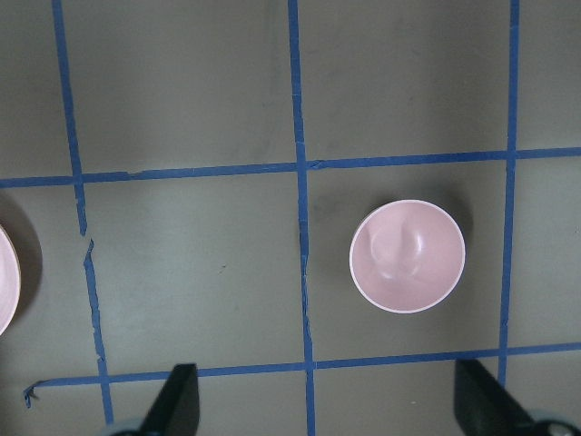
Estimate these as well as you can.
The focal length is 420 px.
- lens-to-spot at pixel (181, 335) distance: 48.6 cm
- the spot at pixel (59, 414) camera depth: 49.5 cm
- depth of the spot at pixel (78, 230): 46.1 cm
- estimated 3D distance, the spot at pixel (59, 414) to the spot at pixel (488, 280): 52.9 cm
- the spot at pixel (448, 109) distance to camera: 45.6 cm
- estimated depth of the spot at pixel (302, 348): 49.5 cm
